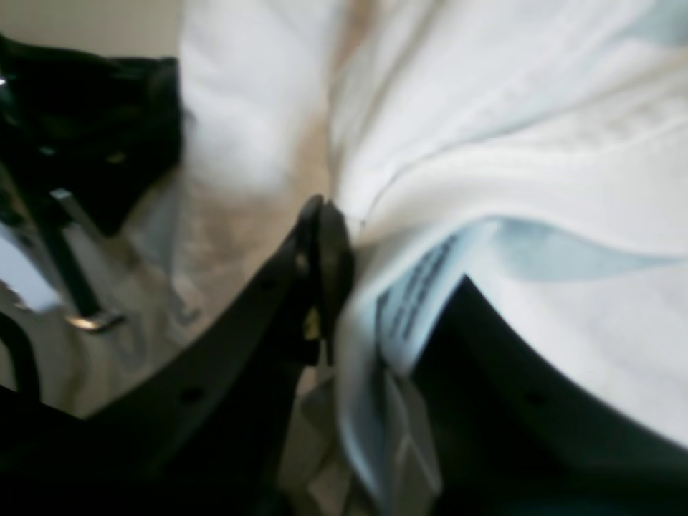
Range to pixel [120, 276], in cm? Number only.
23.1
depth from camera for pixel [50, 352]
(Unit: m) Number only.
0.265
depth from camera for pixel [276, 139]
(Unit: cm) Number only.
16.9
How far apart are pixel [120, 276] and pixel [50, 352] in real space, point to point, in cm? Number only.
8.9
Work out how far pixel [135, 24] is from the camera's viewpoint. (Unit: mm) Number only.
213
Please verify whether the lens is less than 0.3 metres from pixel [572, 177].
Yes.
